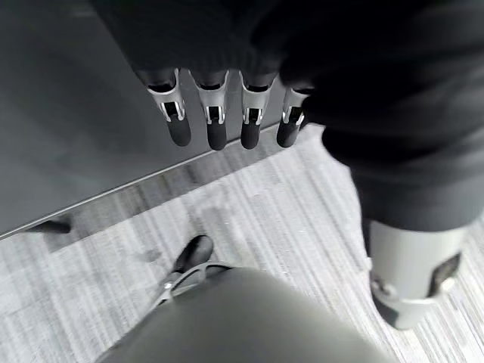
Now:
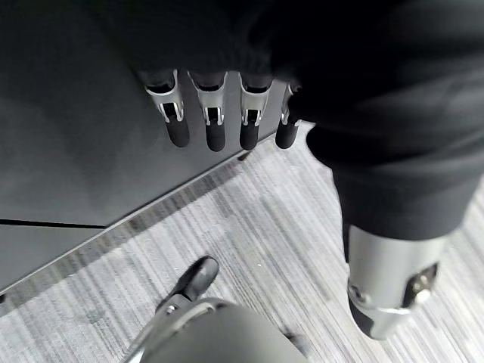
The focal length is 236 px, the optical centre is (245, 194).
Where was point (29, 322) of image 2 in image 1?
[91, 254]
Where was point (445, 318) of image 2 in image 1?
[464, 302]
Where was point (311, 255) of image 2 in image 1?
[347, 227]
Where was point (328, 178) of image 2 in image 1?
hidden
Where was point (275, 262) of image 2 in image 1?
[315, 229]
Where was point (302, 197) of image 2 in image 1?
[341, 175]
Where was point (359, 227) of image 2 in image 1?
on the gripper
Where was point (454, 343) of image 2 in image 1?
[471, 326]
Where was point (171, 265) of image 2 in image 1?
[223, 218]
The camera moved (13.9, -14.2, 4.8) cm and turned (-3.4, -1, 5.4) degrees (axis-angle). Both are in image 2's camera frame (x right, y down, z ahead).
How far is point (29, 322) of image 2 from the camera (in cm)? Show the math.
In image 1: (91, 254)
Lens distortion: small
Corrected for the turn = (91, 254) rotated by (3.4, 1, -5.4) degrees = (105, 252)
Disparity in x = 105 - 29 = 76 px
Pixels from centre = 105 - 245 = -140 px
Depth = (focal length * move right - pixels from centre * move ahead) / disparity = (236 * 13.9 - (-140) * 4.8) / 76 = (3280.4 - (-672)) / 76 = 3952.4 / 76 = 52.0 cm
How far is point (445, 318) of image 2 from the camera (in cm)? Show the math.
In image 1: (464, 302)
Lens distortion: small
Corrected for the turn = (464, 302) rotated by (3.4, 1, -5.4) degrees = (475, 266)
Disparity in y = 266 - 318 = -52 px
Pixels from centre = 266 - 194 = 72 px
Depth = (focal length * move down - pixels from centre * move ahead) / disparity = (236 * (-14.2) - 72 * 4.8) / (-52) = (-3351.2 - 345.6) / (-52) = -3696.8 / (-52) = 71.1 cm
